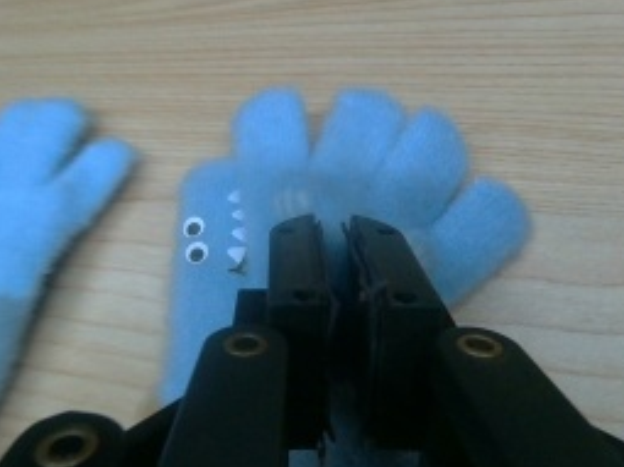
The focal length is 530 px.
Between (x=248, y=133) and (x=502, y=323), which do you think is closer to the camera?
(x=502, y=323)

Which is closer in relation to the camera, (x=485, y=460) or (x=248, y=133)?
(x=485, y=460)

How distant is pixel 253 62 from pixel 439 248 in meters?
0.09

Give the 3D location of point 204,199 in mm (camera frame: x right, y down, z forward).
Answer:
(-28, -9, 138)

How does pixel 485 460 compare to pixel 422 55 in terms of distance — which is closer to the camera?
pixel 485 460

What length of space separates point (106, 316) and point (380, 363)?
8.6 centimetres

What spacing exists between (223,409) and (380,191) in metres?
0.09

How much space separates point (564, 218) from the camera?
0.453 feet

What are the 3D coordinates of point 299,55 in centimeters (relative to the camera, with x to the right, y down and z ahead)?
(-0.4, -5.8, 17.4)

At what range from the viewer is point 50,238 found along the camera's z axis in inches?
5.29

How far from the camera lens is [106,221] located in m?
0.15

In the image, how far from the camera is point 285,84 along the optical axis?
0.553ft

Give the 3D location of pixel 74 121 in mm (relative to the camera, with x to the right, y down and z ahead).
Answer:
(-71, -34, 155)

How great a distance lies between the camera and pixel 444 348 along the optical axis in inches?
2.89

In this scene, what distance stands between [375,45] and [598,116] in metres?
0.07

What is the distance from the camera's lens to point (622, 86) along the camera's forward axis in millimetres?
156

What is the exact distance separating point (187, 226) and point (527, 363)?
0.09 meters

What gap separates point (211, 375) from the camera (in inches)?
2.61

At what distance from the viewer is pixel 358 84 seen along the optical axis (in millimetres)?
166

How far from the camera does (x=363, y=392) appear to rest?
81mm

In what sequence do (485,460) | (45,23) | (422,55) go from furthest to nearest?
(45,23), (422,55), (485,460)

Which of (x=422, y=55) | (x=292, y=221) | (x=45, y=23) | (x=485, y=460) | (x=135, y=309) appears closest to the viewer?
(x=485, y=460)

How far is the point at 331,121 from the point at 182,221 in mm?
51
